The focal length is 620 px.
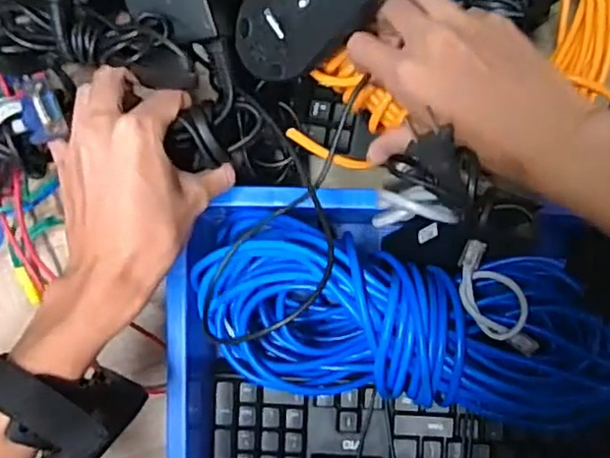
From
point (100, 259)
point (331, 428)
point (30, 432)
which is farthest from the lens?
point (331, 428)

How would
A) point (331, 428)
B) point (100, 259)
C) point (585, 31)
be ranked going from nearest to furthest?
point (100, 259)
point (585, 31)
point (331, 428)

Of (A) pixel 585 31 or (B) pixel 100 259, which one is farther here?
(A) pixel 585 31

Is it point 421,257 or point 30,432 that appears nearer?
point 30,432

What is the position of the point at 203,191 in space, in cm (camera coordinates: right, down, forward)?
(-6.1, -2.2, 40.8)

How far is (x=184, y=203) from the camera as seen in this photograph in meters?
0.39

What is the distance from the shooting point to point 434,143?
1.119 ft

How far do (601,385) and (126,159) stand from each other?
34.0 centimetres

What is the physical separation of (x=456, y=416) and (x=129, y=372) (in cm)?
26.6

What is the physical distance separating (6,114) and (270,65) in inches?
6.94

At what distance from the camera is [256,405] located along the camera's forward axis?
489mm

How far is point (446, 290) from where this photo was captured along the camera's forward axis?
414 mm

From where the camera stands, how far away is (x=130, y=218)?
0.37m

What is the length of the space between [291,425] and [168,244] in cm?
19.1

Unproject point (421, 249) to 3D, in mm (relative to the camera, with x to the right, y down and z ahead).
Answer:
(85, 15, 446)

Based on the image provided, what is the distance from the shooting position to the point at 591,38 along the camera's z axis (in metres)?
0.41

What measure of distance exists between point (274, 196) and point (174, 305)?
0.339 ft

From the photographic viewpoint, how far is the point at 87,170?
37.7 centimetres

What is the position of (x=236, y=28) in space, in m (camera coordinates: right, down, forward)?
(-0.039, -0.120, 0.408)

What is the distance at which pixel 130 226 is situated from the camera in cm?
36.9

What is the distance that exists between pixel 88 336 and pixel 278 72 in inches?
7.55

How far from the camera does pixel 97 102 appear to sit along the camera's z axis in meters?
0.39

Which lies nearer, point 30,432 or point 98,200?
point 30,432
